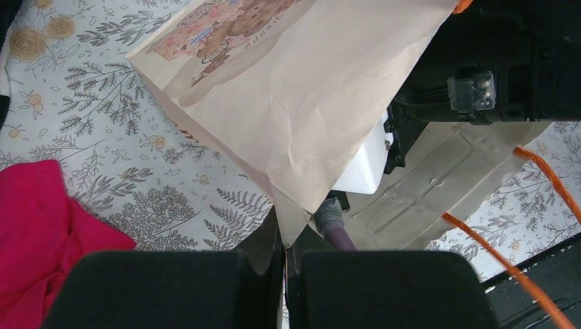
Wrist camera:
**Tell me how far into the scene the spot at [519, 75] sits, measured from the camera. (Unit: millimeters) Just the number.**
118

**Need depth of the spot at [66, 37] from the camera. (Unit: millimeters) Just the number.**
335

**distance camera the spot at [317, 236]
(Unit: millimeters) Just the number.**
96

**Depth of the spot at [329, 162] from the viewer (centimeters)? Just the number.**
10.1

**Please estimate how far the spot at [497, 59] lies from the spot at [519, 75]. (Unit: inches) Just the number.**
0.4

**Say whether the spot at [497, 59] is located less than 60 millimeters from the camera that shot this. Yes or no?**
no

